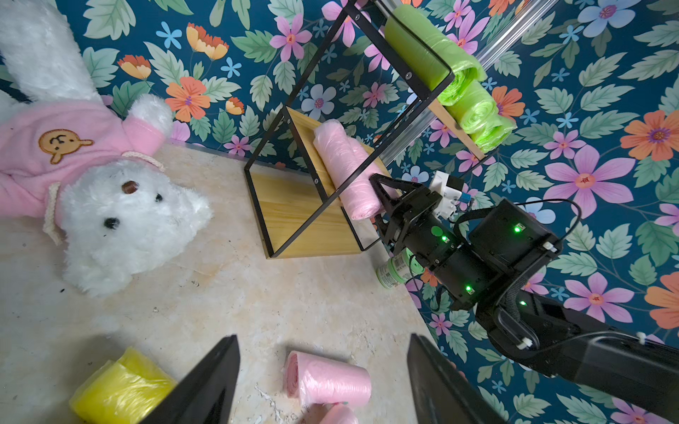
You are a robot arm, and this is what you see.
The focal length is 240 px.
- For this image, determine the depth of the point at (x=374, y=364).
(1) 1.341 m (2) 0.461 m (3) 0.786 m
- (2) 0.461 m
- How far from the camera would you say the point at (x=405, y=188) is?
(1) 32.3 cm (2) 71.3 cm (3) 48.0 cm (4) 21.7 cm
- (1) 32.3 cm
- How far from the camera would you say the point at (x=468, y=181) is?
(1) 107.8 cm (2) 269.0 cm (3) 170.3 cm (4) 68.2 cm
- (4) 68.2 cm
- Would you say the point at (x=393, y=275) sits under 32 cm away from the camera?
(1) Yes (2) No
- (2) No
